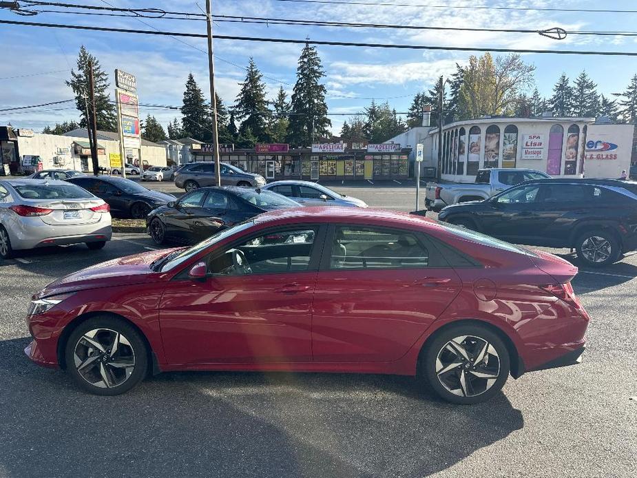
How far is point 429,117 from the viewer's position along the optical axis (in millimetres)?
50719

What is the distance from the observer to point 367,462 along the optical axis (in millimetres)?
2615

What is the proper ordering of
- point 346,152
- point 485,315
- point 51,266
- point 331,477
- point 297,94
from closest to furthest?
point 331,477 → point 485,315 → point 51,266 → point 346,152 → point 297,94

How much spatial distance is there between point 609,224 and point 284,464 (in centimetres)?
779

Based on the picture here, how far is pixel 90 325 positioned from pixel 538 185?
8.47 metres

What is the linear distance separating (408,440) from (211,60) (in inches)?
618

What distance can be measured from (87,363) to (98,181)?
11.3 m

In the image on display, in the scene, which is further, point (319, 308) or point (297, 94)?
point (297, 94)

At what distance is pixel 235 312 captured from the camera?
3201mm

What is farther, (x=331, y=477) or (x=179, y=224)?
(x=179, y=224)

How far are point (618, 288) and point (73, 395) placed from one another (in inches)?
295

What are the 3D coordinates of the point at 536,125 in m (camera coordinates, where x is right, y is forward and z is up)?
(18.07, 34.22, 9.38)

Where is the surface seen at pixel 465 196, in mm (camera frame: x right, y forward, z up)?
(4759, 13414, 1374)

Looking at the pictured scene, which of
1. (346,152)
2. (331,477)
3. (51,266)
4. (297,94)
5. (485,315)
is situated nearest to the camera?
(331,477)

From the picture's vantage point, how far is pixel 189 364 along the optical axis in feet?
10.9

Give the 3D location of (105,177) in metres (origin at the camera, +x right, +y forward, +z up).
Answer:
(-6.82, 13.26, 1.98)

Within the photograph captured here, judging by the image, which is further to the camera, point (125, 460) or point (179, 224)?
point (179, 224)

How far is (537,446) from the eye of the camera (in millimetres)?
2787

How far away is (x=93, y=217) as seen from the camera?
809cm

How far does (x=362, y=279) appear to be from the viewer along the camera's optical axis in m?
3.18

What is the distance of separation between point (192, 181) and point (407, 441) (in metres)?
22.7

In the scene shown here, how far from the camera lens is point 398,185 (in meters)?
36.7

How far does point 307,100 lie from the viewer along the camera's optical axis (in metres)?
66.1
